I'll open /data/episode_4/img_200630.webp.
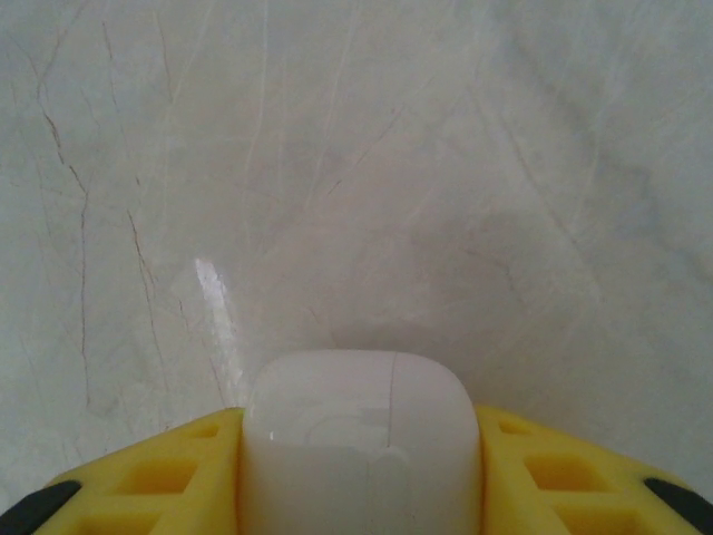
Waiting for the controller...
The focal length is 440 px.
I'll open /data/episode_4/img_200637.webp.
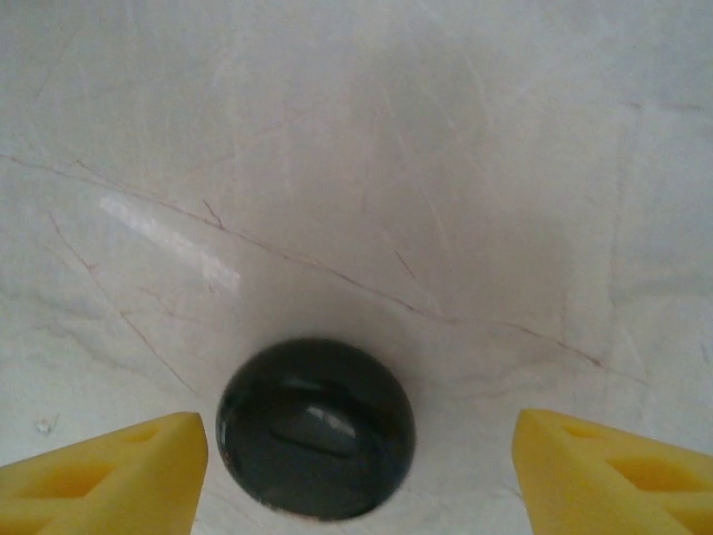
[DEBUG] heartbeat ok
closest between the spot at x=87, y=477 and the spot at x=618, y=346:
spot at x=87, y=477
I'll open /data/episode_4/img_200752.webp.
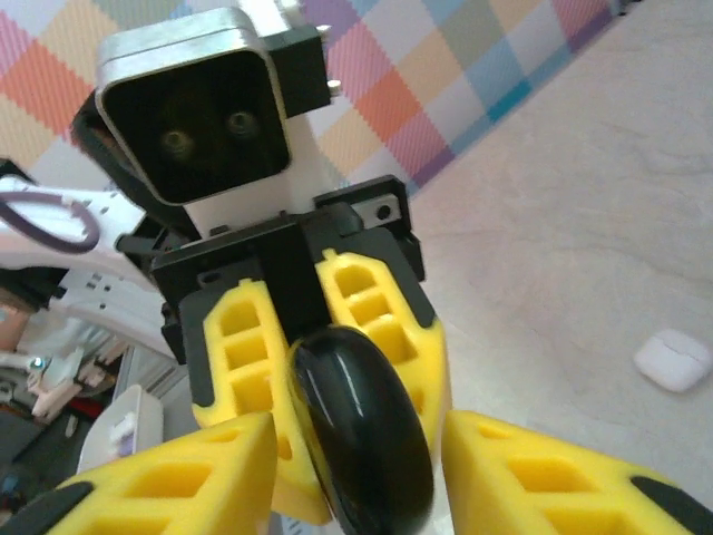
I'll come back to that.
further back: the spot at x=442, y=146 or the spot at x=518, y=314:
spot at x=442, y=146
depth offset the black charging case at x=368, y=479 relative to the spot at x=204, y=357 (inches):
-1.4
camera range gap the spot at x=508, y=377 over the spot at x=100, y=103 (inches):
13.4
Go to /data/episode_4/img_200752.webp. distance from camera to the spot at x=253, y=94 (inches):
4.4
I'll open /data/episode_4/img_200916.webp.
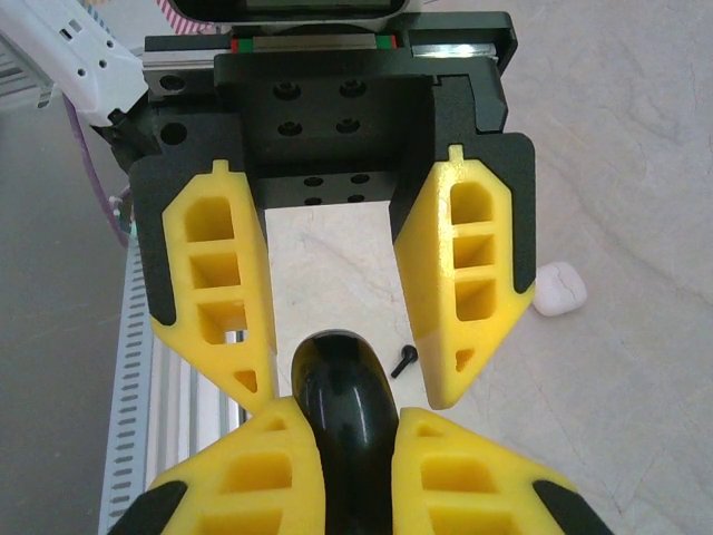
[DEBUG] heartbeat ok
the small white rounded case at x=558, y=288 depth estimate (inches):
14.6
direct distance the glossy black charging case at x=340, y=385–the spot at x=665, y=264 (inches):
16.2
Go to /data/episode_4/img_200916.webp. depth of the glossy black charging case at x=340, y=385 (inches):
3.4
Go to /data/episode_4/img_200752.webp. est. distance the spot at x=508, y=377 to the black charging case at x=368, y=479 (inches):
15.8
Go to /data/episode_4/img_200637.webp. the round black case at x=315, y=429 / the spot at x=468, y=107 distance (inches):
3.1
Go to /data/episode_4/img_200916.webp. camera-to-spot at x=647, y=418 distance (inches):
13.2
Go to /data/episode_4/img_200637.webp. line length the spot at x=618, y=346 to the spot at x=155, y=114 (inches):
4.7
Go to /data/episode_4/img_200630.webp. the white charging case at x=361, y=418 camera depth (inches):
2.8
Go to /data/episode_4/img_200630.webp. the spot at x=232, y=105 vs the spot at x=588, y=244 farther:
spot at x=232, y=105
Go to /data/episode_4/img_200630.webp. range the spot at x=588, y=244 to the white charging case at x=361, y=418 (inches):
2.3
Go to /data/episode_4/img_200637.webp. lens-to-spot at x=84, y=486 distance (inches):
2.8
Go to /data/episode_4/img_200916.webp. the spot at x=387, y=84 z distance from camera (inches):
4.2
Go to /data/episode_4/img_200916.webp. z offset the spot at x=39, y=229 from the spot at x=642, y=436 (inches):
8.5
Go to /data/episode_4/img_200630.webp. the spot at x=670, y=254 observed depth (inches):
3.4
